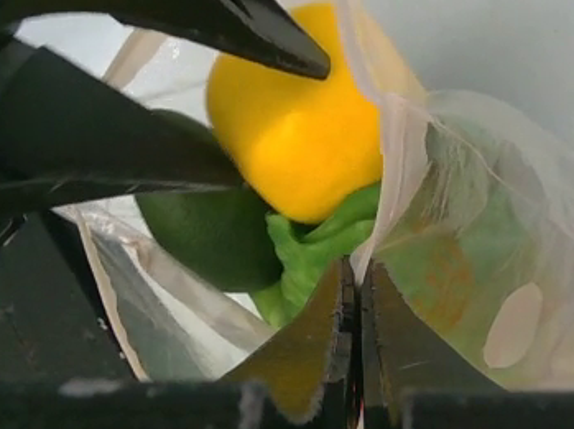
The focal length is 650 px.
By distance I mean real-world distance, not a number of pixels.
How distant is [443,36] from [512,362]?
20.0 cm

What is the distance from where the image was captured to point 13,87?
0.607 ft

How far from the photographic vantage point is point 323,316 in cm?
10.6

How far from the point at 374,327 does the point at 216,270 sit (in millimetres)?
179

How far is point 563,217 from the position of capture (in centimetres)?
33.6

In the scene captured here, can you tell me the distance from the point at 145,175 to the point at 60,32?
14.94 inches

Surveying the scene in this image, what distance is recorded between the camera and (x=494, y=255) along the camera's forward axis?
307mm

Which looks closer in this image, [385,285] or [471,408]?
[471,408]

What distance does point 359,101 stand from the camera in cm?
21.2

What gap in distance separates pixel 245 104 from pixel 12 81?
0.228ft

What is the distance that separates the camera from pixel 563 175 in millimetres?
344

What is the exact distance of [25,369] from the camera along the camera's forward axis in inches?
18.93

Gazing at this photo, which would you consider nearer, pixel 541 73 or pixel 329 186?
pixel 329 186

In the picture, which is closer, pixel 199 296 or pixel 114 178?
pixel 114 178

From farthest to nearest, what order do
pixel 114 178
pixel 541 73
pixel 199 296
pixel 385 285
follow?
pixel 541 73
pixel 199 296
pixel 114 178
pixel 385 285

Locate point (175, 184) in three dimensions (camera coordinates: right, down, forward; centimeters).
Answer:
(-3.5, -1.0, 20.5)

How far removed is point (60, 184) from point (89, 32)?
1.222 ft

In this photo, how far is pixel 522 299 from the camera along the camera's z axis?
318mm

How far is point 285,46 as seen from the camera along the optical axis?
0.605 feet

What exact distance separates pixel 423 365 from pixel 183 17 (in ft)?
0.340

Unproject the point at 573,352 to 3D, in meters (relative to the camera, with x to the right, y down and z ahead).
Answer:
(0.151, 0.073, 0.326)

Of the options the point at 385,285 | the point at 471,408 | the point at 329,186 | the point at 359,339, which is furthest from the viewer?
the point at 329,186

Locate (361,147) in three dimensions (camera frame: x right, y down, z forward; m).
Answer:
(0.025, -0.023, 0.217)
